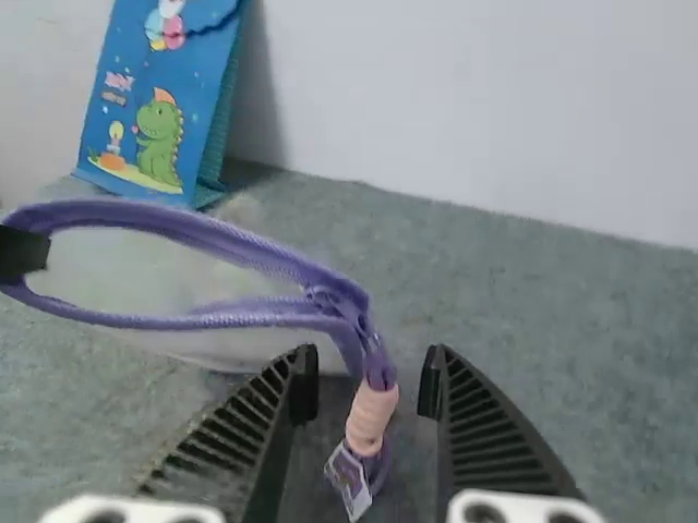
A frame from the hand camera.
### In this photo, does pixel x=220, y=198 lie less than 100 centimetres from the point the shot was taken from? Format: JSON
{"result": true}

### In this photo, does pixel x=420, y=88 lie less than 100 centimetres from the point the shot was taken from? Format: JSON
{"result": true}

### In this photo, does pixel x=339, y=423 lie less than 20 centimetres from the point the shot was taken from? Format: JSON
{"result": false}

### In this photo, does pixel x=512, y=142 lie less than 70 centimetres from the point the shot was taken from? Format: JSON
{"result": true}

